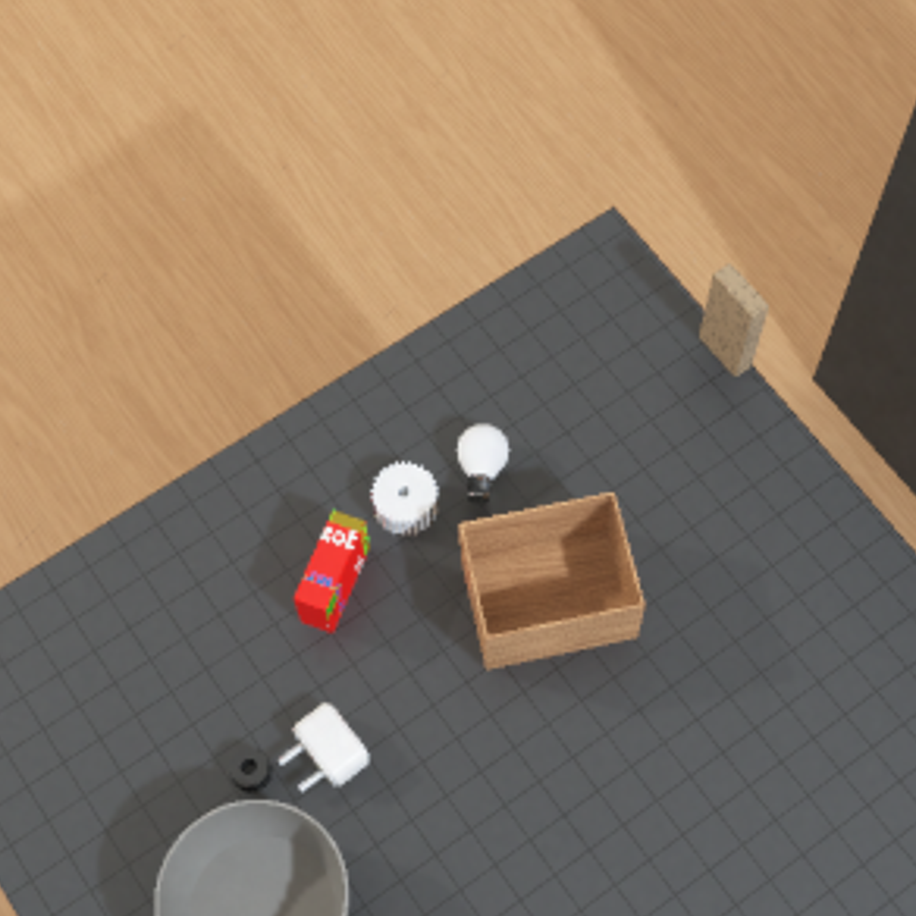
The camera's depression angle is 66°.
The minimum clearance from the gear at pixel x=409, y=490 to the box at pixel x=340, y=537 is 1.4 centimetres.
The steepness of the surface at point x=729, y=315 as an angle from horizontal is 89°.
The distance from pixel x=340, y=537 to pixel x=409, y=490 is 5.9 centimetres.
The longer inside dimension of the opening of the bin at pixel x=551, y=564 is 8.7 centimetres.
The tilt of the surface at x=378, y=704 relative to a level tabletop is 0°.
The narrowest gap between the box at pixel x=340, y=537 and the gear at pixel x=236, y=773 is 8.0 centimetres.
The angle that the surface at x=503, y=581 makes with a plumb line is 90°.
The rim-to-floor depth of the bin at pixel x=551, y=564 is 5.5 centimetres.
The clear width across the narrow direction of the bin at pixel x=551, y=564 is 6.6 centimetres.
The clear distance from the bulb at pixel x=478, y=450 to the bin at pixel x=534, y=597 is 2.7 centimetres.
